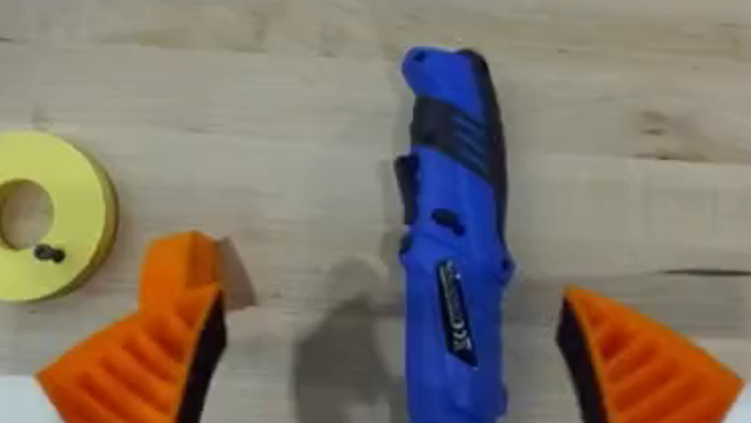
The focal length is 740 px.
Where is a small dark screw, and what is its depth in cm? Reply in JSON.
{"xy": [47, 254], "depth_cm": 36.8}
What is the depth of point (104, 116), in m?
0.40
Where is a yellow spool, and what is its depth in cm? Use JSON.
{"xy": [3, 272], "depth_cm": 37.7}
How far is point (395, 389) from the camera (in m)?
0.39
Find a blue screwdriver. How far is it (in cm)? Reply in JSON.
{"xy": [452, 171], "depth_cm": 35.8}
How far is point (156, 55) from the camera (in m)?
0.40
